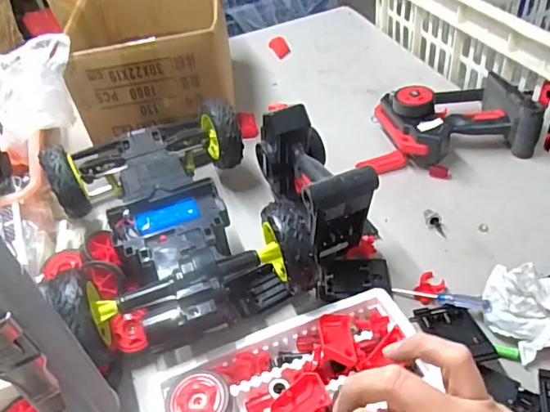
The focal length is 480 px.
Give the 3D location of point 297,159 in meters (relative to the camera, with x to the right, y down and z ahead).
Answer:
(0.027, -0.056, 0.582)

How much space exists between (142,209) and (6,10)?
58.2cm

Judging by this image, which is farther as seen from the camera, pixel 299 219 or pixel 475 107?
pixel 475 107

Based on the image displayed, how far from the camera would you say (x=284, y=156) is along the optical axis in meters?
0.597

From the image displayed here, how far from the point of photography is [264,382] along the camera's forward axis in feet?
1.483

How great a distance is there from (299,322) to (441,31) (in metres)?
0.639

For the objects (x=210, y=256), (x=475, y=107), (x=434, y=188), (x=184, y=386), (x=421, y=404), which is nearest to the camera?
(x=421, y=404)

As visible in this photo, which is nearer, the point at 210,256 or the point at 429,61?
the point at 210,256

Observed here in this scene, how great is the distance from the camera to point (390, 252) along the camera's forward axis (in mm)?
587

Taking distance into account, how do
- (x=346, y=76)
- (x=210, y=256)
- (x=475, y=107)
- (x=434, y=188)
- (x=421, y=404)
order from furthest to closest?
(x=346, y=76), (x=475, y=107), (x=434, y=188), (x=210, y=256), (x=421, y=404)

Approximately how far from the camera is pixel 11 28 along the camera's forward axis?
89.9 centimetres

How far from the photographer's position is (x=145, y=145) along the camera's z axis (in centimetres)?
65.5

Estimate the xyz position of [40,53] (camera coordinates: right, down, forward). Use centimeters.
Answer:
(-32.5, -21.1, 66.9)

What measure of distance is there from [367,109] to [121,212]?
17.80 inches

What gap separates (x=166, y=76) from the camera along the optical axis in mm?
696

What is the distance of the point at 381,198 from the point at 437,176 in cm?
9.0

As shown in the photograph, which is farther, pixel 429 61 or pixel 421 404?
pixel 429 61

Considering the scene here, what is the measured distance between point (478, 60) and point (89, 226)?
0.659m

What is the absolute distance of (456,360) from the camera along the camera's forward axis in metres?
0.229

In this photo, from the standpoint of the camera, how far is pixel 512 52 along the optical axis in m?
0.708

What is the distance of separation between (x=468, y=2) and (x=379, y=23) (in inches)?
11.58

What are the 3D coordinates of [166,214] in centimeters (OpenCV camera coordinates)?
(-12.6, 1.0, 56.0)

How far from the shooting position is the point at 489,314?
49.7 centimetres
